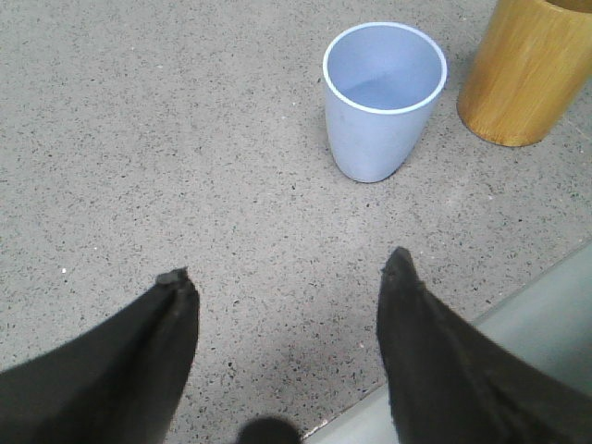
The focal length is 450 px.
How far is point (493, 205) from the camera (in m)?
0.356
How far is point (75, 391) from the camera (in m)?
0.064
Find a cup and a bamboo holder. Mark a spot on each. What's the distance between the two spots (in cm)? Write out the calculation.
Cup: at (383, 68), depth ≈ 33.4 cm
Bamboo holder: at (531, 68), depth ≈ 31.2 cm
Gap in the image plane ≈ 9.7 cm
Depth gap = 33.4 - 31.2 = 2.2 cm
Distance = √(gap in the image plane² + depth gap²) = √(9.7² + 2.2²) = 9.9 cm
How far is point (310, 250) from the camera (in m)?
0.343
